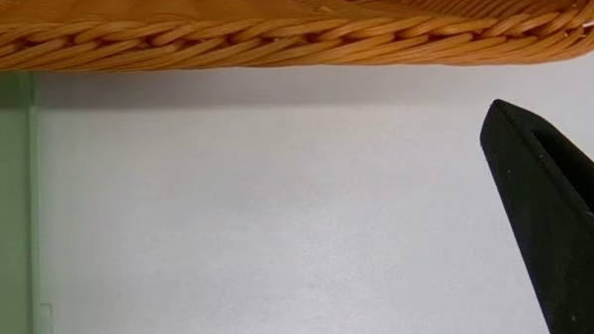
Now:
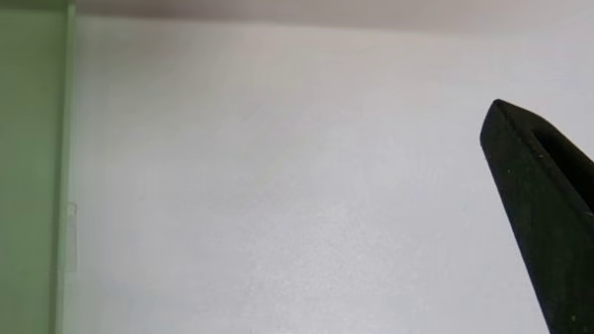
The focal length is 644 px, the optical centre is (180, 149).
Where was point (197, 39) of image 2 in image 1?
[166, 125]
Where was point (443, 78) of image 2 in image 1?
[421, 148]
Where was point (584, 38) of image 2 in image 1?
[563, 96]
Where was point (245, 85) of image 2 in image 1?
[218, 170]
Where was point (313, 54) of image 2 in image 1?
[287, 133]
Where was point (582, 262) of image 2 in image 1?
on the gripper
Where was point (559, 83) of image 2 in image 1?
hidden
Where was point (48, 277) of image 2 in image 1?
out of view
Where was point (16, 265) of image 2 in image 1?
out of view
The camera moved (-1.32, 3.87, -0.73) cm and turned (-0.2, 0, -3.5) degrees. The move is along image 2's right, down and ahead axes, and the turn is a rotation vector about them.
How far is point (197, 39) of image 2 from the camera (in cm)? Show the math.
In image 1: (166, 125)
Lens distortion: small
Corrected for the turn = (166, 125) rotated by (0.2, 0, 3.5) degrees = (168, 122)
Shift in y = 122 - 39 = 83 px
Pixels from centre = 122 - 149 = -27 px
Depth = (focal length × move down - pixels from centre × move ahead) / shift = (644 × 3.87 - (-27) × (-0.73)) / 83 = (2492.28 - 19.71) / 83 = 2472.57 / 83 = 29.8 cm
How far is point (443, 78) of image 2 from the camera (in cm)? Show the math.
In image 1: (421, 148)
Lens distortion: small
Corrected for the turn = (421, 148) rotated by (0.2, 0, 3.5) degrees = (421, 160)
Shift in y = 160 - 78 = 82 px
Pixels from centre = 160 - 149 = 11 px
Depth = (focal length × move down - pixels from centre × move ahead) / shift = (644 × 3.87 - 11 × (-0.73)) / 82 = (2492.28 - (-8.03)) / 82 = 2500.31 / 82 = 30.5 cm
